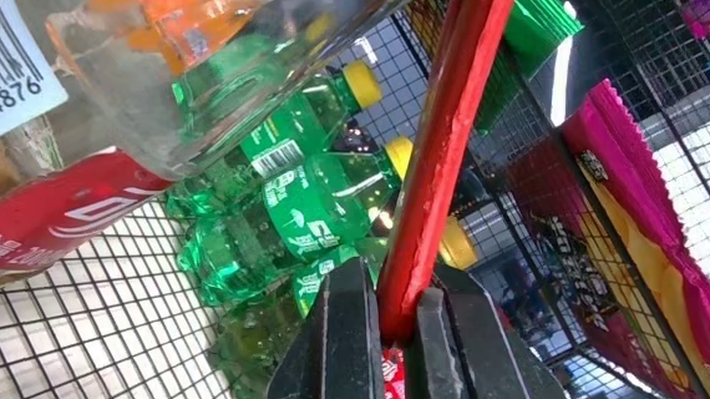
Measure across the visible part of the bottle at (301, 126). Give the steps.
Physical size ≈ 15.1 cm
Endpoints: (188, 217), (371, 71)
Size in pixels = √((371 - 188)² + (217 - 71)²) = 234 px
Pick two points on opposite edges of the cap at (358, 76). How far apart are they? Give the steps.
Physical size ≈ 2.9 cm
Endpoints: (351, 62), (373, 103)
Size in pixels = √((373 - 351)² + (103 - 62)²) = 47 px
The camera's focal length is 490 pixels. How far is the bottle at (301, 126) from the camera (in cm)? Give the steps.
Depth = focal length · physical size / size in pixels = 490 · 15.1 / 234 = 31.6 cm
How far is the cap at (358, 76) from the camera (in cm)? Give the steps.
Depth = focal length · physical size / size in pixels = 490 · 2.9 / 47 = 30.2 cm
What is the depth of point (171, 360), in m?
0.248
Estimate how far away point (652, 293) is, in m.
0.194
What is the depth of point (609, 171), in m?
0.182
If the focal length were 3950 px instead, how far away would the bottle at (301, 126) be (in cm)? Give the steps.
Depth = focal length · physical size / size in pixels = 3950 · 15.1 / 234 = 254.9 cm
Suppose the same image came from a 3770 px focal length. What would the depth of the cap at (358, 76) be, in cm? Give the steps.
Depth = focal length · physical size / size in pixels = 3770 · 2.9 / 47 = 232.6 cm
